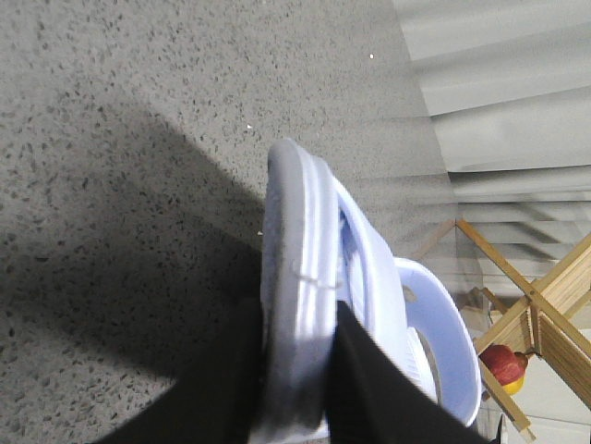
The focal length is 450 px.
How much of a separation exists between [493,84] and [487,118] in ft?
0.338

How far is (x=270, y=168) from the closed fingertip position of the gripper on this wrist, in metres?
0.043

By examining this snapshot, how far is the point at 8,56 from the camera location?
0.468ft

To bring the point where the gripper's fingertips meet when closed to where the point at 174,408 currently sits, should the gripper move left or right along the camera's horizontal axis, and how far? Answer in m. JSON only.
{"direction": "left", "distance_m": 0.018}

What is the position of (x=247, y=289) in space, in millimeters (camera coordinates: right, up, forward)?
(-28, -48, 255)

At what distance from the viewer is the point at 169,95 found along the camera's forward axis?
0.205 meters

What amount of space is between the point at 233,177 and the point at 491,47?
0.501 metres

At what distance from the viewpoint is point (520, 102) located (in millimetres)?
704

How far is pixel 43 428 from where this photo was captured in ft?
0.489

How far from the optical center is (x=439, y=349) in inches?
8.48

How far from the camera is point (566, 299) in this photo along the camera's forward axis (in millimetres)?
1041

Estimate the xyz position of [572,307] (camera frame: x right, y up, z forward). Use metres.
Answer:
(0.699, -0.263, 1.161)

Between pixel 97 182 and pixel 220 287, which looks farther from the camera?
pixel 220 287

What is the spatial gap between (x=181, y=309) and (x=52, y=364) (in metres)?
0.063

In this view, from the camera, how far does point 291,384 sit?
0.286 ft

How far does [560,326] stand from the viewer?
78.4 centimetres

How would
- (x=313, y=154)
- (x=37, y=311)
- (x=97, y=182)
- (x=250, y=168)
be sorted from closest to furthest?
(x=37, y=311)
(x=97, y=182)
(x=250, y=168)
(x=313, y=154)

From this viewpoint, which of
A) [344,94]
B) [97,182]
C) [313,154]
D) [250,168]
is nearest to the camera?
[97,182]

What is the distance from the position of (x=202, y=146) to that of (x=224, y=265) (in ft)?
0.203

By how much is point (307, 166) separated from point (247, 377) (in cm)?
4.9

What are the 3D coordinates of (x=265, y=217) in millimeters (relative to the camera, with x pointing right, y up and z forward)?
(-8, -4, 124)

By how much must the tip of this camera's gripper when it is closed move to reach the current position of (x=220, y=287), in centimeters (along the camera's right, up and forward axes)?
(-3.9, -1.0, 11.7)

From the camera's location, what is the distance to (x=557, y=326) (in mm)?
789

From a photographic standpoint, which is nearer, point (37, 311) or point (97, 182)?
point (37, 311)

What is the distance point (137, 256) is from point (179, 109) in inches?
2.75

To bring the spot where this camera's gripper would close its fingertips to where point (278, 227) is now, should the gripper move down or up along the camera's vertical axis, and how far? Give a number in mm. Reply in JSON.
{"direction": "up", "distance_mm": 28}

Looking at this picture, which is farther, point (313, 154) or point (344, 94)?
point (344, 94)
